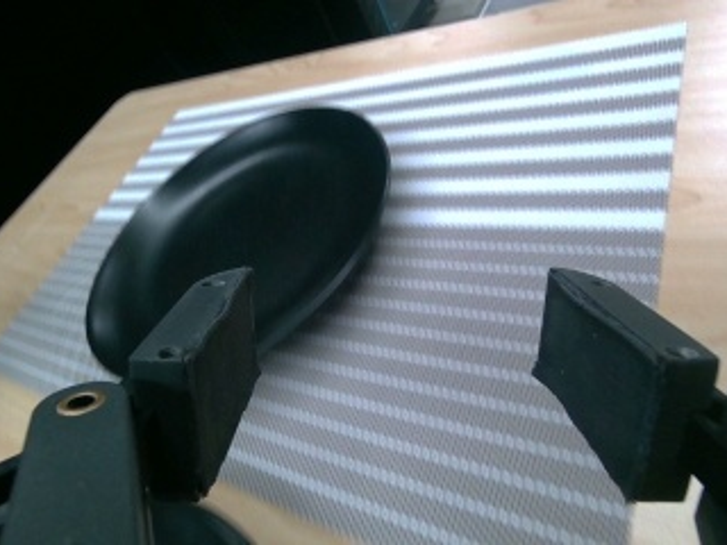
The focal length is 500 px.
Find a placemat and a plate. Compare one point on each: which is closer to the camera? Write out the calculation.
Placemat: at (407, 439), depth ≈ 19.8 cm
Plate: at (266, 207), depth ≈ 32.6 cm
Depths: 19.8 < 32.6
Answer: placemat
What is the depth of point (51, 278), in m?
0.422
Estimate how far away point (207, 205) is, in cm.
35.6
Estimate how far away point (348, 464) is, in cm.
20.3
